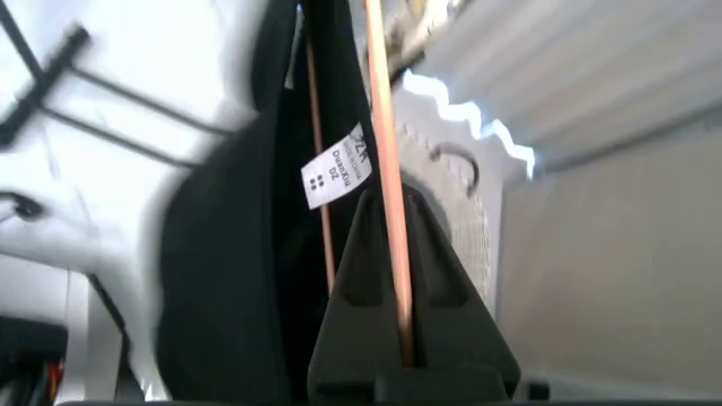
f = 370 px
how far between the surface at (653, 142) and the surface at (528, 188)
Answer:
about 466 mm
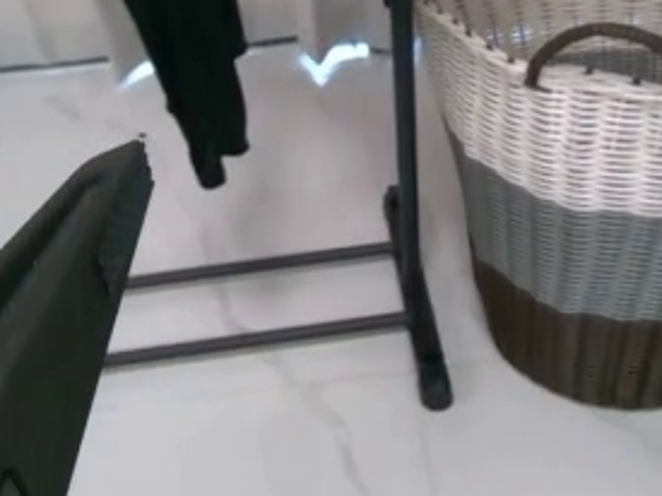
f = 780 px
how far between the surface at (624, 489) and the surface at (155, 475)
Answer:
about 533 mm
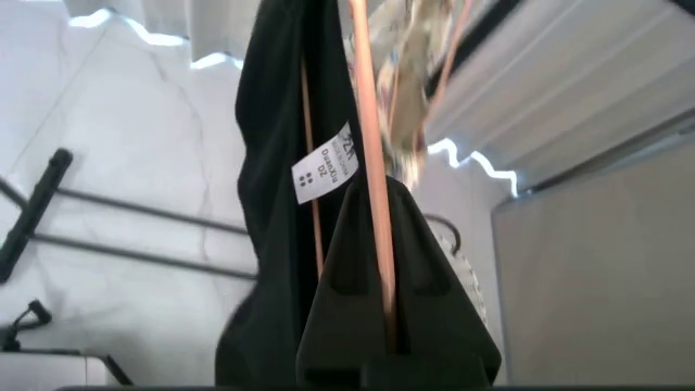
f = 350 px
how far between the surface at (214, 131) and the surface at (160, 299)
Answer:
about 604 mm
